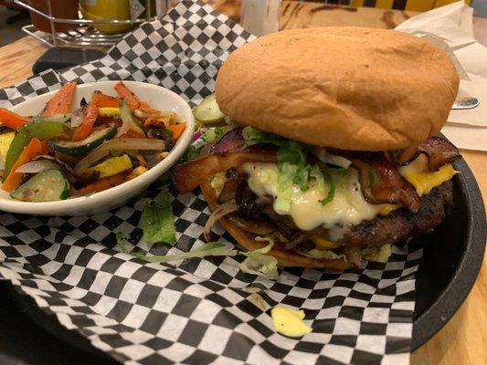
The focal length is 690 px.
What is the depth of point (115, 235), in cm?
35.5
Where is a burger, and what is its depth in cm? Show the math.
Location: (328, 144)
Edges: (180, 191), (454, 98)
Size in pixels = √((454 - 180)² + (191 - 98)²) = 289 px
True size ≈ 13.2 cm
Depth = focal length · true size / size in pixels = 690 · 13.2 / 289 = 31.5 cm
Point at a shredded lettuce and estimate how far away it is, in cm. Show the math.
Location: (191, 254)
Edges: (132, 255), (238, 251)
Size in pixels = √((238 - 132)² + (255 - 251)²) = 106 px
True size ≈ 5.1 cm
Depth = focal length · true size / size in pixels = 690 · 5.1 / 106 = 33.2 cm
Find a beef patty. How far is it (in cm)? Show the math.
Location: (378, 224)
Edges: (278, 243), (451, 204)
Size in pixels = √((451 - 278)² + (243 - 204)²) = 177 px
True size ≈ 8.2 cm
Depth = focal length · true size / size in pixels = 690 · 8.2 / 177 = 32.0 cm
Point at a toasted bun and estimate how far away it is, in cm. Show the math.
Location: (340, 87)
Edges: (217, 81), (457, 90)
Size in pixels = √((457 - 217)² + (90 - 81)²) = 240 px
True size ≈ 10.6 cm
Depth = focal length · true size / size in pixels = 690 · 10.6 / 240 = 30.5 cm
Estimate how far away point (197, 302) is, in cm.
28.9
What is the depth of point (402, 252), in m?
0.341
